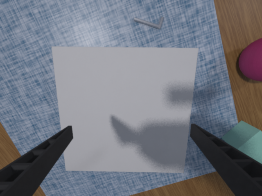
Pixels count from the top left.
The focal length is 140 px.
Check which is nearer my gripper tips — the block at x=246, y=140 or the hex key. the hex key
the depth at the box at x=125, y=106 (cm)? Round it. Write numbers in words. twenty-one centimetres
